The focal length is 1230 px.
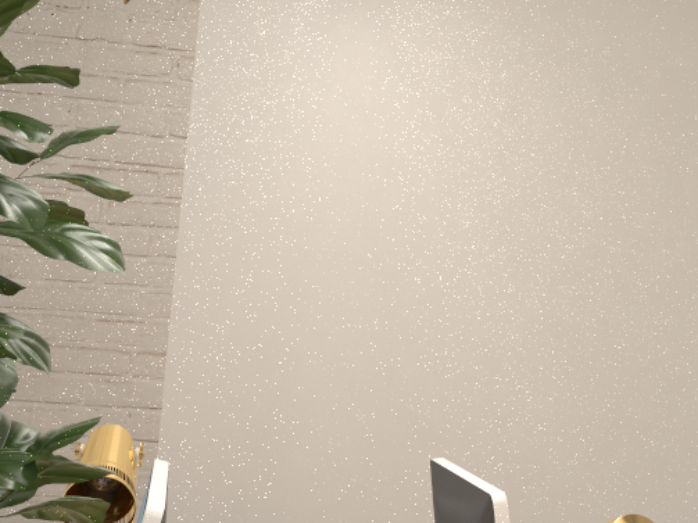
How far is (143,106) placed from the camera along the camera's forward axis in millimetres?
3161

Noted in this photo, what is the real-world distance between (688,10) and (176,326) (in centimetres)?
165

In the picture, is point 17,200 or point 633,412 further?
point 633,412

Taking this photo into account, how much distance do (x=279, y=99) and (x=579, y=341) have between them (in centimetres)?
103

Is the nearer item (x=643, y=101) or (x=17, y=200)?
(x=17, y=200)

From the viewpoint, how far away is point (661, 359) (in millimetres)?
3318

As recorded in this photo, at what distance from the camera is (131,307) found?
3.14 meters

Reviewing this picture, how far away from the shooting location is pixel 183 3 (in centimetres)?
318

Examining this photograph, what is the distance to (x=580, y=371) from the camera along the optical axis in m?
3.29

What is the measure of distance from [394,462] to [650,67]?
128cm

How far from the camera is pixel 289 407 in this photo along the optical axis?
3180 mm

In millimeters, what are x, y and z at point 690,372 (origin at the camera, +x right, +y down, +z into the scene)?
(926, 301, 3328)

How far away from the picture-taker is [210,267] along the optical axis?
125 inches

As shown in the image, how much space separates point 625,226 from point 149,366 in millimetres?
1313

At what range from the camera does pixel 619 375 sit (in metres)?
3.30

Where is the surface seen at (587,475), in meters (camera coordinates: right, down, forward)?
(0.63, 0.56, 3.28)

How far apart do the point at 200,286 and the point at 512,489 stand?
97 cm

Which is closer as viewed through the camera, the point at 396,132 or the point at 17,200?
the point at 17,200

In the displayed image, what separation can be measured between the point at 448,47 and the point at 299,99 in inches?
16.9

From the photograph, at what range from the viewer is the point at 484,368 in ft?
10.7

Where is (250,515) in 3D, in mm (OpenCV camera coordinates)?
(-245, 635, 3157)
